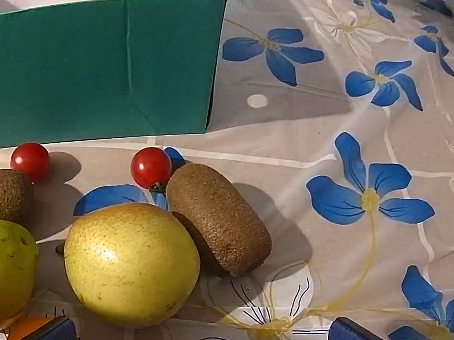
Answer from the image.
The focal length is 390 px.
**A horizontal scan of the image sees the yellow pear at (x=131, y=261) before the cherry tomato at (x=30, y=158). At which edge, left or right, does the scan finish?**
left

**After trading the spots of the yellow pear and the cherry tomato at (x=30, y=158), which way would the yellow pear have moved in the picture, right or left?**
left

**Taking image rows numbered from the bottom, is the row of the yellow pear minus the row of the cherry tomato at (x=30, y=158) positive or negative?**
negative

